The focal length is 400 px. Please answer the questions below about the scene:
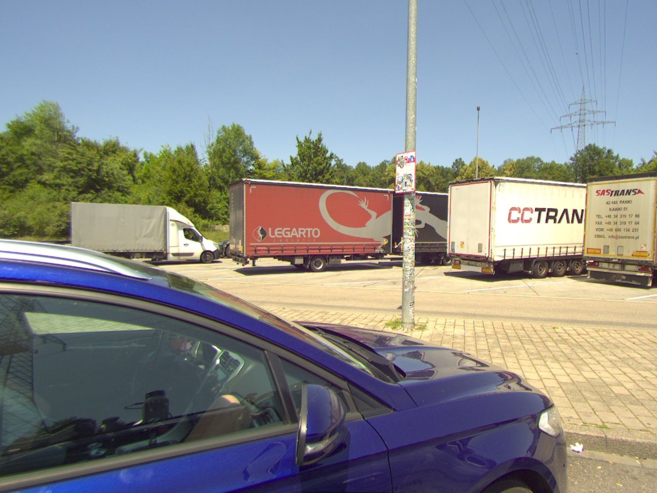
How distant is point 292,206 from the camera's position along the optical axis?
1853cm

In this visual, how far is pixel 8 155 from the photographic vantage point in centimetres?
4241

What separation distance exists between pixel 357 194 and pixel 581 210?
983cm

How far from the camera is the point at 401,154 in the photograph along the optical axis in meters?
6.49

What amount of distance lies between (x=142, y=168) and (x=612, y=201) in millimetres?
43409

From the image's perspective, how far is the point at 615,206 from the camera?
14.6 meters

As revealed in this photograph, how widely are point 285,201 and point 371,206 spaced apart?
15.2 ft

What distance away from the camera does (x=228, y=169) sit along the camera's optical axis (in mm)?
42348

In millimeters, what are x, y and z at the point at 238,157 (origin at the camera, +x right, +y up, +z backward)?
(-9005, 8670, -41733)

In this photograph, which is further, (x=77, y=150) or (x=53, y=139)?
(x=53, y=139)

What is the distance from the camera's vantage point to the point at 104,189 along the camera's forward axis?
38084mm

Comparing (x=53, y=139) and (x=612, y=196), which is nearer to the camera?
(x=612, y=196)

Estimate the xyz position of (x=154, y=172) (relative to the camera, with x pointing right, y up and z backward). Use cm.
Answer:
(-1730, 712, -4179)

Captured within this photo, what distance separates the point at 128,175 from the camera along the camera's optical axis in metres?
42.7

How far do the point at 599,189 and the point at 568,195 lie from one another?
245 cm

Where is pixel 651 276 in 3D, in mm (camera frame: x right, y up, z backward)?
(13982, -1245, -16583)

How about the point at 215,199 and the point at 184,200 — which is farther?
the point at 215,199

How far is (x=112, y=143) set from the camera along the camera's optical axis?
4594 cm

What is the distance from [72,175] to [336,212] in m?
29.5

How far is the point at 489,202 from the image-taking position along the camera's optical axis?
1542cm

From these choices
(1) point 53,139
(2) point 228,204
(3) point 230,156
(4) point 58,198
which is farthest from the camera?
(1) point 53,139

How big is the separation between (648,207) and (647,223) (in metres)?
0.52

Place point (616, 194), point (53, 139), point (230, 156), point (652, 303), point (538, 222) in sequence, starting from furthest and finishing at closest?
1. point (53, 139)
2. point (230, 156)
3. point (538, 222)
4. point (616, 194)
5. point (652, 303)
